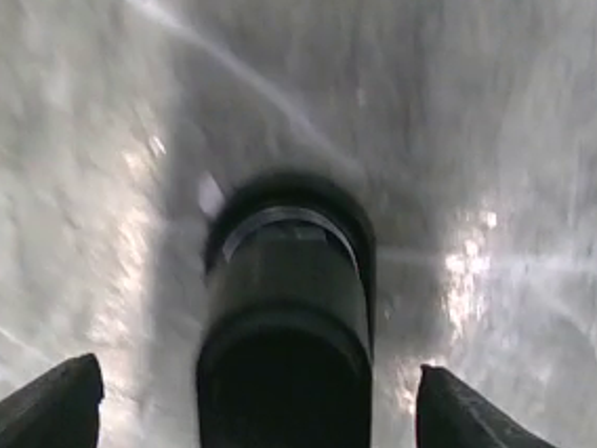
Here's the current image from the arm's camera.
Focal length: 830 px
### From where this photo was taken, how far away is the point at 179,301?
Approx. 18.3 centimeters

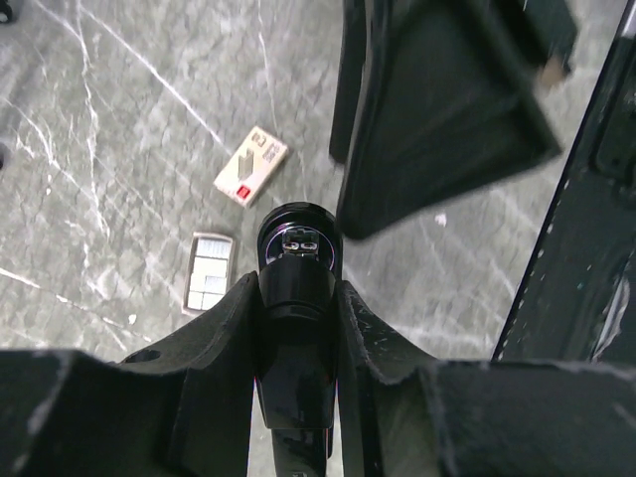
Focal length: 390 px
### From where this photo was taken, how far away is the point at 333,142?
Approx. 20.9 centimeters

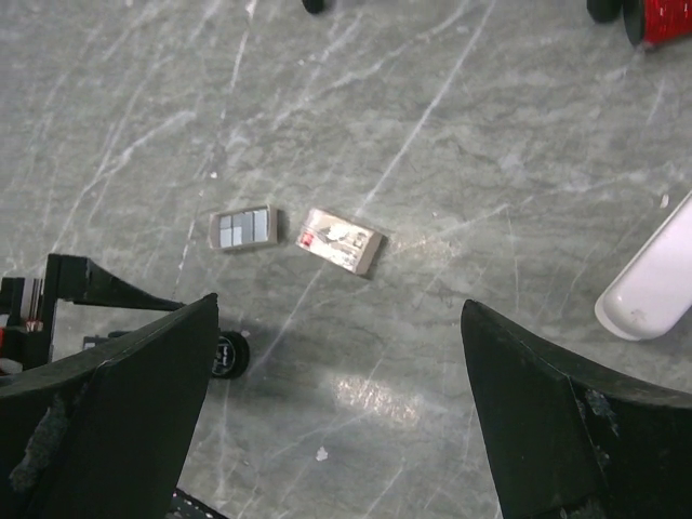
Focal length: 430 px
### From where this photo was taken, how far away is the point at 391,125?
Approx. 31.1 centimeters

